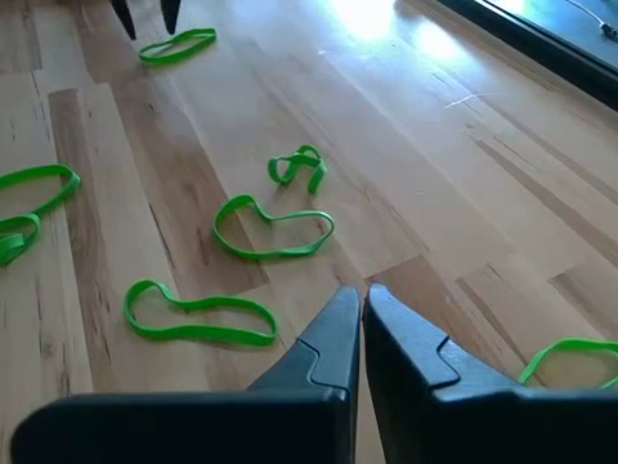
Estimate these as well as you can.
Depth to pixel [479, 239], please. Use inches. 9.3 inches
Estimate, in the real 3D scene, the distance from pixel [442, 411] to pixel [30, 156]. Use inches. 12.0 inches
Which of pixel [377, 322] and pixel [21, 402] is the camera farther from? pixel [21, 402]
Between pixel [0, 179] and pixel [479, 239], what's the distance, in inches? 11.2 inches
